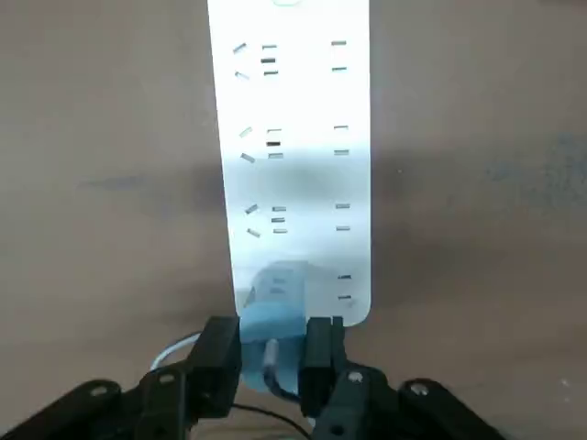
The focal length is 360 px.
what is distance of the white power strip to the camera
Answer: 19.1 centimeters
